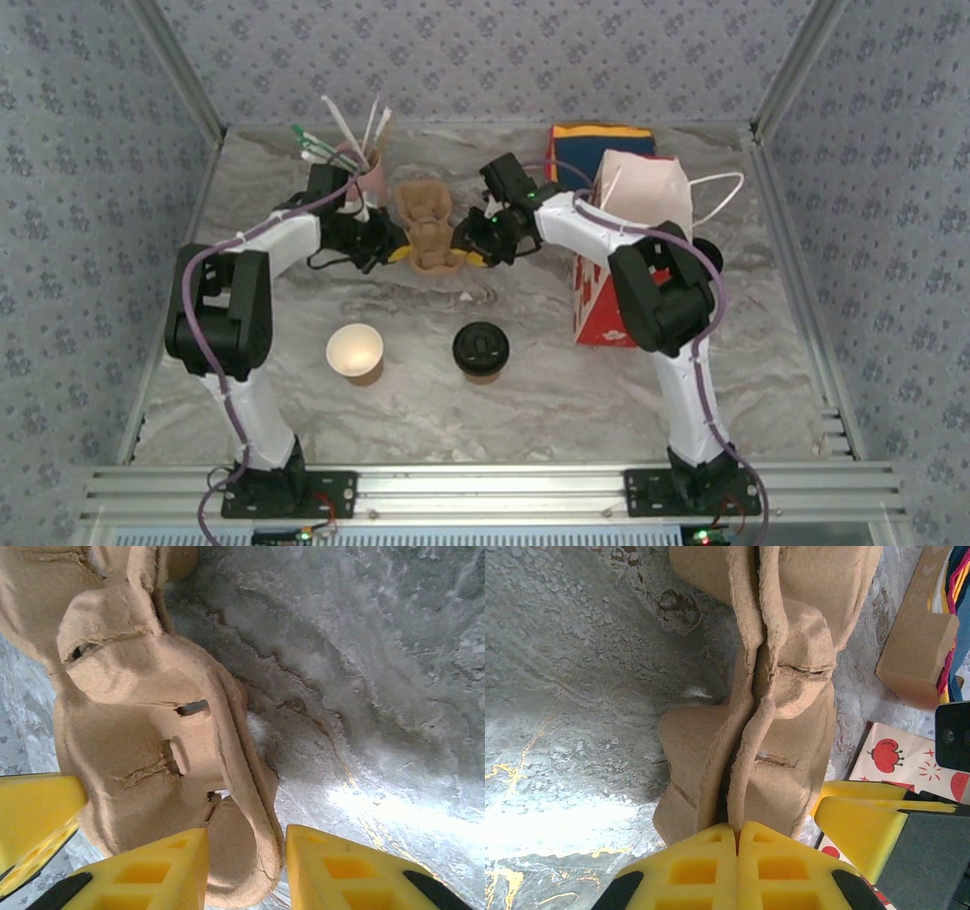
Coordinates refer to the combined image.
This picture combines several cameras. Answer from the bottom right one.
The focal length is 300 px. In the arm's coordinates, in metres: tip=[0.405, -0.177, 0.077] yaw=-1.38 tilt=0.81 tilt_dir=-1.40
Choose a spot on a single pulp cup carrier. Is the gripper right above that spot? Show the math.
Single pulp cup carrier: at (788, 698)
Spot straight below the gripper: (685, 803)
Error right in the image ≈ 0.025 m
Error up in the image ≈ 0.040 m
Image right, in the arm's axes = (cos(yaw), sin(yaw)) = (cos(-1.38), sin(-1.38)) = (0.190, -0.982)
Image up, in the arm's axes = (-sin(yaw), cos(yaw)) = (0.982, 0.190)
Move = error right · image right + error up · image up = 0.025 · (0.190, -0.982) + 0.040 · (0.982, 0.190) = (0.044, -0.017) m
Target = tip + move = (0.405, -0.177) + (0.044, -0.017) = (0.449, -0.194) m
Length of the move = √(0.044² + (-0.017)²) = 0.047 m
Lined up (within 0.02 m)? 0.047 ≥ 0.02, so no
